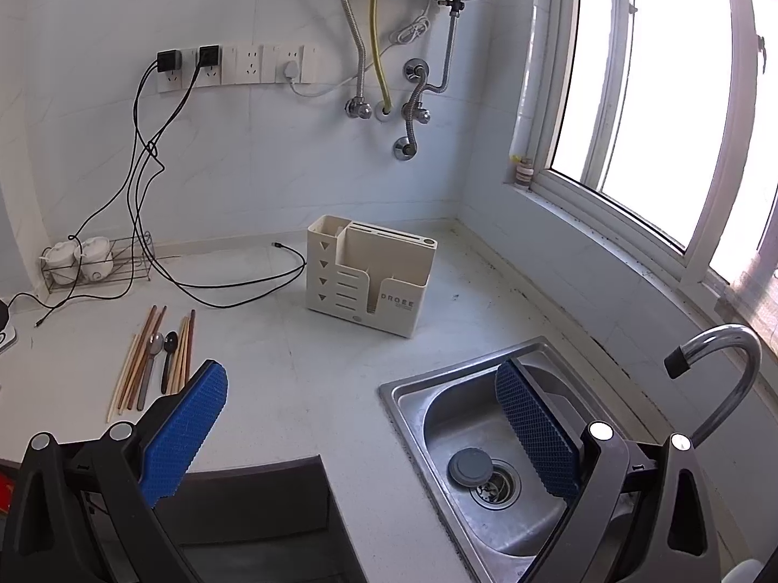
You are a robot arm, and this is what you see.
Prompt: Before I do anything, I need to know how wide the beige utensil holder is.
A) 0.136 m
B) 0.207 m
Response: B)

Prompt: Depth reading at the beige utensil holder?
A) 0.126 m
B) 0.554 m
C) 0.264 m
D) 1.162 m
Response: B)

